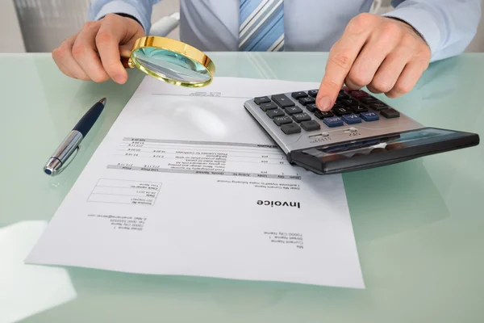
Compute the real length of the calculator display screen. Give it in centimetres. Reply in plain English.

It's about 14.5cm long.

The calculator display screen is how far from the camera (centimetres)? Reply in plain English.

Its depth is about 39.3cm.

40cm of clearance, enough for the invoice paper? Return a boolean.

True

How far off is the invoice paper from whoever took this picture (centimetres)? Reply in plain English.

Roughly 39.3cm.

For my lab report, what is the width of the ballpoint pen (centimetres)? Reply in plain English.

Somewhere near 1.3cm.

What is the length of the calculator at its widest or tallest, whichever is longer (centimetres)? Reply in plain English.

Around 19.5cm, longest side.

